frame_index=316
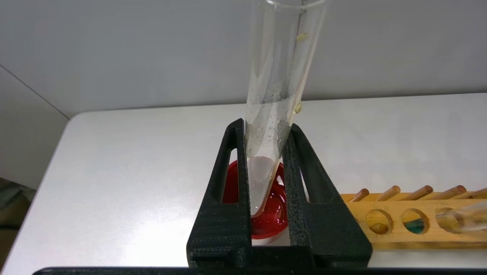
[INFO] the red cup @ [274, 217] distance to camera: 27 centimetres
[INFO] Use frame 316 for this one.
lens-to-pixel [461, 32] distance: 29 centimetres
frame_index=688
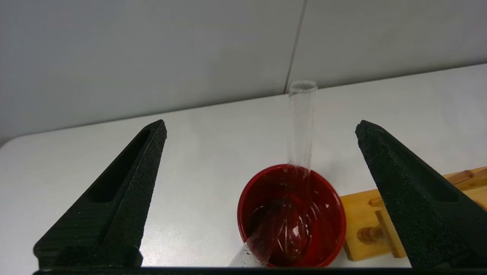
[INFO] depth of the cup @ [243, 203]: 19 centimetres
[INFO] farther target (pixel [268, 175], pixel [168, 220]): pixel [168, 220]
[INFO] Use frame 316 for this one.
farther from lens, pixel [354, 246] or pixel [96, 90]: pixel [96, 90]
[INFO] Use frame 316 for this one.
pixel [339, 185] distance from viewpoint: 32 centimetres
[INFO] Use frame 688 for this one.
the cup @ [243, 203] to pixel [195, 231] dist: 11 centimetres
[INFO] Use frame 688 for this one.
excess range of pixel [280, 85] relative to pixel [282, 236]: 10 centimetres
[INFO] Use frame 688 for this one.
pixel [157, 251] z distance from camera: 26 centimetres
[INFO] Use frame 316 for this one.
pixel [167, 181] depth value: 35 centimetres
